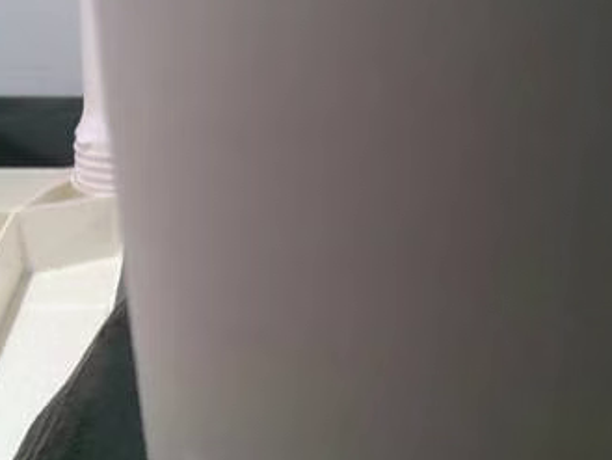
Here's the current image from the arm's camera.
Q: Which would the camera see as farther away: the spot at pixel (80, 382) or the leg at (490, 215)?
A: the spot at pixel (80, 382)
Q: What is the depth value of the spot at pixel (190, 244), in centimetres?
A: 6.1 centimetres
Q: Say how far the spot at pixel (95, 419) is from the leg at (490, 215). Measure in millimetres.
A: 41 millimetres
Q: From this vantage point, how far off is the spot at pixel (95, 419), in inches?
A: 2.7 inches
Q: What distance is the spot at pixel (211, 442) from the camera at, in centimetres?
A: 6.5 centimetres
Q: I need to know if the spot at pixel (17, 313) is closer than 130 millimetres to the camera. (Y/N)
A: N
